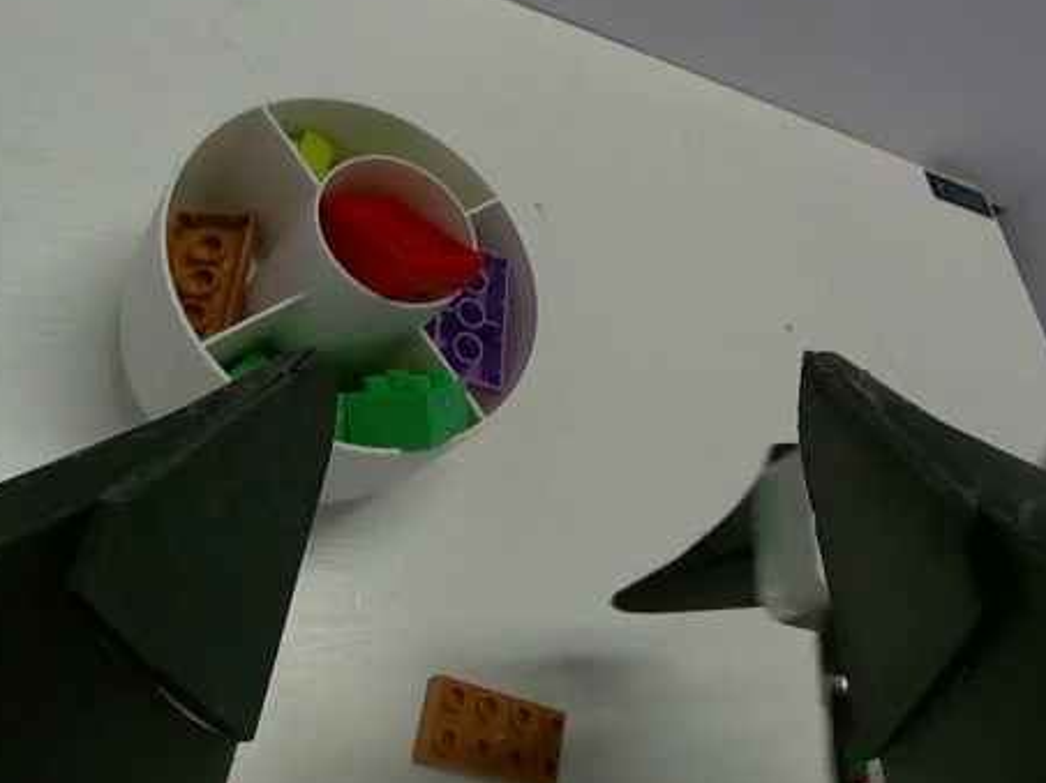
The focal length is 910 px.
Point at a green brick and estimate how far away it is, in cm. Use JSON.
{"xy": [414, 409], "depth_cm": 30.6}
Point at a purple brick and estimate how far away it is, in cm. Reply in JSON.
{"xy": [469, 329], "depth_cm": 36.7}
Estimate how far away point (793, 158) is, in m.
0.747
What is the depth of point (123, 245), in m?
0.383
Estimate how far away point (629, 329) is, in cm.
54.1
